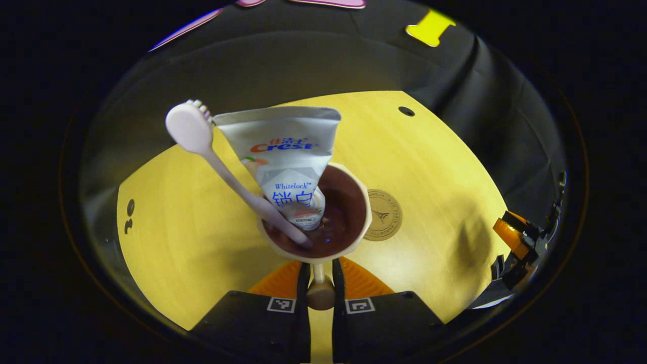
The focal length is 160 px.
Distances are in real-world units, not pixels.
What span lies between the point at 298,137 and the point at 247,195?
0.142 ft

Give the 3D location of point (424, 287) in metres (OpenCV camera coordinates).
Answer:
(0.166, 0.187, 0.171)

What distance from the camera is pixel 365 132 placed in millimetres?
328

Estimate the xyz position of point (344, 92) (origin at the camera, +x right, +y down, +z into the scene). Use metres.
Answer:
(0.066, -0.312, 0.399)

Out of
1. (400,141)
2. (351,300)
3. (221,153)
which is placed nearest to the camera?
(351,300)

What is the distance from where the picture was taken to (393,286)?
7.02 inches

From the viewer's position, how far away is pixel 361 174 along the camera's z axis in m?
0.272

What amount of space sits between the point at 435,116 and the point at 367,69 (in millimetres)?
317

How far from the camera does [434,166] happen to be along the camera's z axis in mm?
300

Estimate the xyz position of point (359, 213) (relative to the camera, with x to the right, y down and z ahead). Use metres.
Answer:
(0.027, 0.022, 0.114)

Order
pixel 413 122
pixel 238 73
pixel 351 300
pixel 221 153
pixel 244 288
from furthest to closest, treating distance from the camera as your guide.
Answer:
1. pixel 413 122
2. pixel 221 153
3. pixel 238 73
4. pixel 244 288
5. pixel 351 300

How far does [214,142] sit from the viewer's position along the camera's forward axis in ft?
0.969

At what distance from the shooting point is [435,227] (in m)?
0.228

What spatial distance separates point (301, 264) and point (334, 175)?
0.281ft

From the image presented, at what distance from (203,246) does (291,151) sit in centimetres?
24.9

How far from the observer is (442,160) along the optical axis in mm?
319

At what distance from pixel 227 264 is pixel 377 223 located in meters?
0.237

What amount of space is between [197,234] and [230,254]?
0.245 feet

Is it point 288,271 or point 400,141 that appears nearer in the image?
point 288,271

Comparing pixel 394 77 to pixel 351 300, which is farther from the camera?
pixel 394 77

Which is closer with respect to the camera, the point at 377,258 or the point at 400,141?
the point at 377,258

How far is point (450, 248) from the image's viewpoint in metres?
0.206

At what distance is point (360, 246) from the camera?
0.212m
